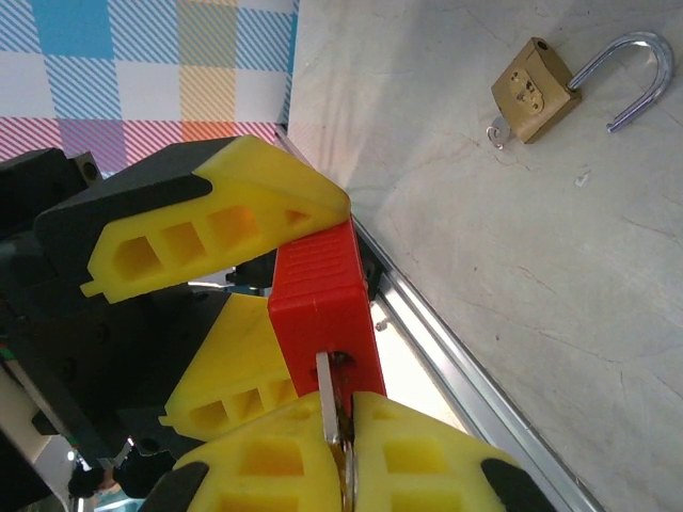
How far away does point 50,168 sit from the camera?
122 mm

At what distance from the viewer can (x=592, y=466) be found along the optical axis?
25.3 cm

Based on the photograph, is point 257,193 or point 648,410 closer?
point 257,193

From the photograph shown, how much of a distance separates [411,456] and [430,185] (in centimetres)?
32.0

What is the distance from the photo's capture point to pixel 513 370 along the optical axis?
0.303 m

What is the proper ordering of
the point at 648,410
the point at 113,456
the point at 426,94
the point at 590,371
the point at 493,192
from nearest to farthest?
the point at 113,456 < the point at 648,410 < the point at 590,371 < the point at 493,192 < the point at 426,94

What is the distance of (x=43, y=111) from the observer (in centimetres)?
60.1

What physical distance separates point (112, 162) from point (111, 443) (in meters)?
0.662

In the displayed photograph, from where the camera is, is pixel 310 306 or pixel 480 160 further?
pixel 480 160

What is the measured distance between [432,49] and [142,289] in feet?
1.078

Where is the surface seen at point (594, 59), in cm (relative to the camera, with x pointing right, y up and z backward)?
(13.9, 10.7, -22.4)

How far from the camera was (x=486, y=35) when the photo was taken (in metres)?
0.293

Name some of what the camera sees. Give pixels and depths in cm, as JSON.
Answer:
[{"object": "flat silver metal key", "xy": [328, 398], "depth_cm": 8.0}, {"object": "open shackle", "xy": [663, 66], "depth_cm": 19.7}, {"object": "grey table", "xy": [512, 277], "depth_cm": 29.5}]

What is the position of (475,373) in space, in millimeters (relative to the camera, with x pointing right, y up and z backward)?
(114, -95, -342)

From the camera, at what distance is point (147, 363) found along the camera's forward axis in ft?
0.453

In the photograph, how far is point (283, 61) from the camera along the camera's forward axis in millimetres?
691

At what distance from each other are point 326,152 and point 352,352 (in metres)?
0.503

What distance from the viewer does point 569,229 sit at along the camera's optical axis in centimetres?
25.1
